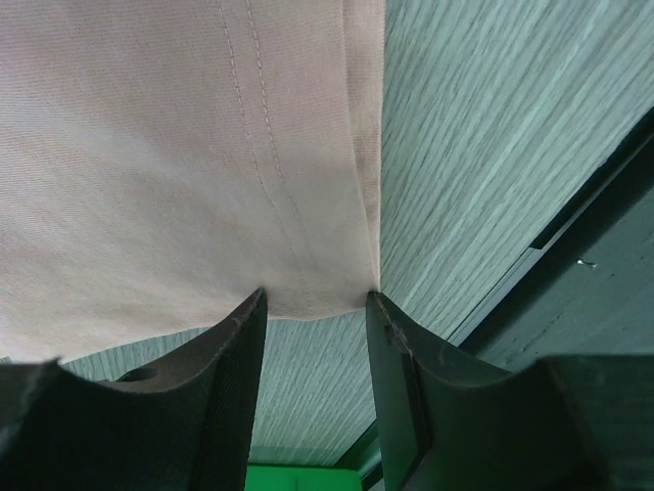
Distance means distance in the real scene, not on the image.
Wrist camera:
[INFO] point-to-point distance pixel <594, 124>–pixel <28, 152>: 14.8 cm
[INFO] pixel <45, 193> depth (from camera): 11.1 cm
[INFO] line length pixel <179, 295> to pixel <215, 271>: 1.9 cm
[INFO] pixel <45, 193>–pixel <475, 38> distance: 11.9 cm
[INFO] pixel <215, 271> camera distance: 13.6 cm
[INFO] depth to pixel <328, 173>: 11.1 cm
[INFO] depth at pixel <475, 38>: 8.8 cm
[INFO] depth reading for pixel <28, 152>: 10.3 cm
